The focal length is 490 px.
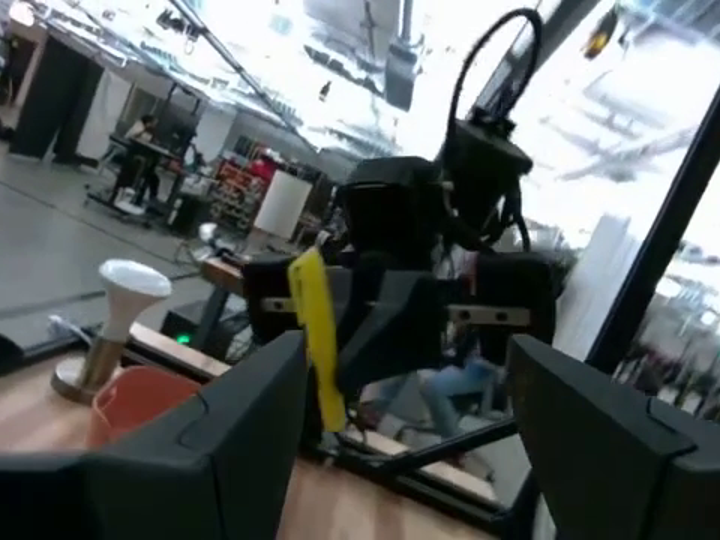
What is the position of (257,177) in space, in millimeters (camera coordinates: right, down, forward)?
(-1123, -1011, 5368)

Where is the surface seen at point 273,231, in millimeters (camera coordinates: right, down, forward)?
(-354, -157, 2013)

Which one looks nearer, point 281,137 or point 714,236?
point 714,236

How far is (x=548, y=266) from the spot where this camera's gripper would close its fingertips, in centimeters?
16.9

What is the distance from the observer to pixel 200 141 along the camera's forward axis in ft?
17.96

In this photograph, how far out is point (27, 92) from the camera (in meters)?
5.26

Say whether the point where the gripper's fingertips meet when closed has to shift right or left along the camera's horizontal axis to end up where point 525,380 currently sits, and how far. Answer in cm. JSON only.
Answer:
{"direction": "right", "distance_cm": 2.0}

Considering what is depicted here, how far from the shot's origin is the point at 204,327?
1898 mm

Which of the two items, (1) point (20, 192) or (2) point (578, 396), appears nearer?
(2) point (578, 396)

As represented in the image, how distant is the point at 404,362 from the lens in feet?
0.86

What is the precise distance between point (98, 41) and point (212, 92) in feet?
4.53

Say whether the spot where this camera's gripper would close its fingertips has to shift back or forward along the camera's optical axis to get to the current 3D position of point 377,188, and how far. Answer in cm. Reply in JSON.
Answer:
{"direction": "forward", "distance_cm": 18.2}

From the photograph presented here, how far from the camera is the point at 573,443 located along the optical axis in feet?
0.26

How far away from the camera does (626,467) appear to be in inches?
2.59

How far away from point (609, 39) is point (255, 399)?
11.117 feet

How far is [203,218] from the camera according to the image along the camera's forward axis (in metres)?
5.41

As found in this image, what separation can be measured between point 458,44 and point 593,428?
4.70 m

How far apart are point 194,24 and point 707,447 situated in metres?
6.27

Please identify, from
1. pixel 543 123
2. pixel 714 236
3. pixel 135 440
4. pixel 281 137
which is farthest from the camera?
pixel 281 137

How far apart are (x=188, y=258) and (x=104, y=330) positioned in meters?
4.64

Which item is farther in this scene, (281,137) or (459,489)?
(281,137)

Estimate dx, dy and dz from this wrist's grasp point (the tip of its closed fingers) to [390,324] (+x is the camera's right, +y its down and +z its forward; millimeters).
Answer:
(3, 8, 142)

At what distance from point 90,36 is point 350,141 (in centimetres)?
312.7

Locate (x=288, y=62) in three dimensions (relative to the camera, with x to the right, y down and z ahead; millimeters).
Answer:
(-781, -2284, 5370)

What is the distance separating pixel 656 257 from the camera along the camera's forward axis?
0.69 meters

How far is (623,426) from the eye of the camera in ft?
0.22

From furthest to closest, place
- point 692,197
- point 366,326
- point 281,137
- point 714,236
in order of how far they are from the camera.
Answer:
1. point 281,137
2. point 714,236
3. point 692,197
4. point 366,326
